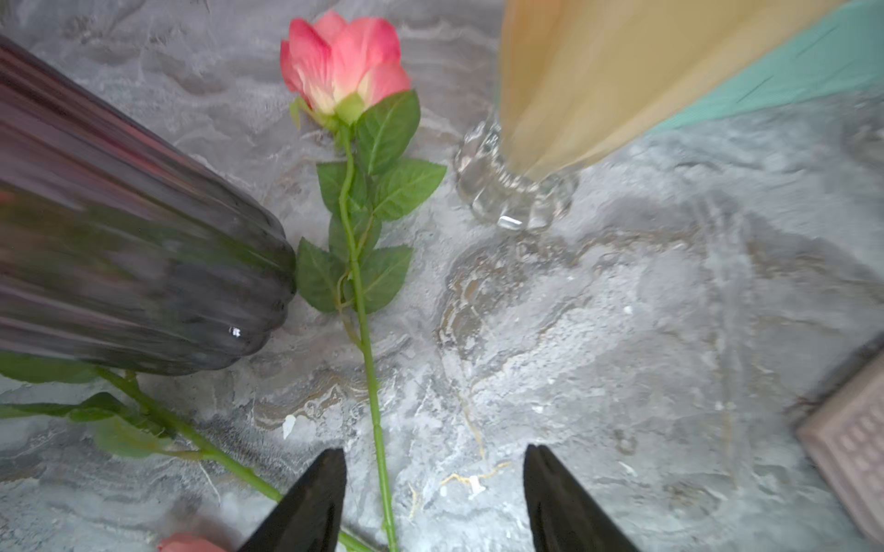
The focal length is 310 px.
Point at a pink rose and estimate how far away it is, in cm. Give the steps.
Position in the image: (343, 66)
Edges: (289, 89), (398, 36)
Size in the image = √((398 − 289)² + (89 − 36)²) = 121 px
Actual size ≈ 7.0 cm
Distance from the camera = focal length × actual size ÷ size in the image = 310 × 7.0 ÷ 121 = 17.9 cm
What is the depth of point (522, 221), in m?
0.213
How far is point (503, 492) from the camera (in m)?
0.191
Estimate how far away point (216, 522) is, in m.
0.174
